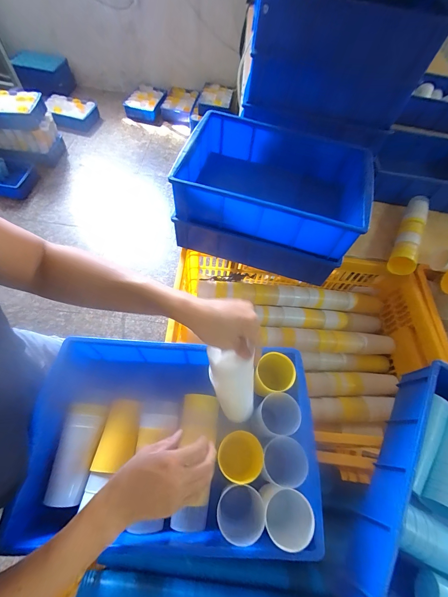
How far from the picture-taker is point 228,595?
519mm

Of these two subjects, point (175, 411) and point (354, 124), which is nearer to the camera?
point (175, 411)

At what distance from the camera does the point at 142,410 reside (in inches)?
17.15

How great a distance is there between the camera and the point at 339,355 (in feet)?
2.405

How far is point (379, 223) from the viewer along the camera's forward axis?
0.750 m

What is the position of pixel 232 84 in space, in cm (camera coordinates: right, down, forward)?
(7.6, -180.6, 219.8)

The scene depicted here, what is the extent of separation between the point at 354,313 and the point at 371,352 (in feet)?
0.406

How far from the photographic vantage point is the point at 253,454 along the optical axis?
36.9 cm

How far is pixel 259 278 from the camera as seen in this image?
0.794 meters

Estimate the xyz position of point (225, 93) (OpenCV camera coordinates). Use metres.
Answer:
(0.014, -1.812, 2.295)

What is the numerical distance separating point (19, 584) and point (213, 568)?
469mm

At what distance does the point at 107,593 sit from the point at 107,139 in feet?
8.053

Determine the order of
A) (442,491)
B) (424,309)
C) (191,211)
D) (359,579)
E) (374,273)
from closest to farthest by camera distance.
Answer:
1. (359,579)
2. (442,491)
3. (191,211)
4. (424,309)
5. (374,273)

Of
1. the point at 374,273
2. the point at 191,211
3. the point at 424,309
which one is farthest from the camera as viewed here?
the point at 374,273

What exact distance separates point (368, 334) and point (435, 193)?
1.477 feet

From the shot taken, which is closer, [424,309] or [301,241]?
[301,241]

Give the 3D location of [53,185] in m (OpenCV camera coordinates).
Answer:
(-1.143, -0.756, 1.744)

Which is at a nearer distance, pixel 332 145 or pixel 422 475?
pixel 422 475

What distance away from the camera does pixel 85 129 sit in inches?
79.87

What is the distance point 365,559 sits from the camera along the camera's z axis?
0.364 meters

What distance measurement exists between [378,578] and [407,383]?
30.0 centimetres

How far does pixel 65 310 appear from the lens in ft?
4.484

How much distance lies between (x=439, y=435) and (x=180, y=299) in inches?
19.58
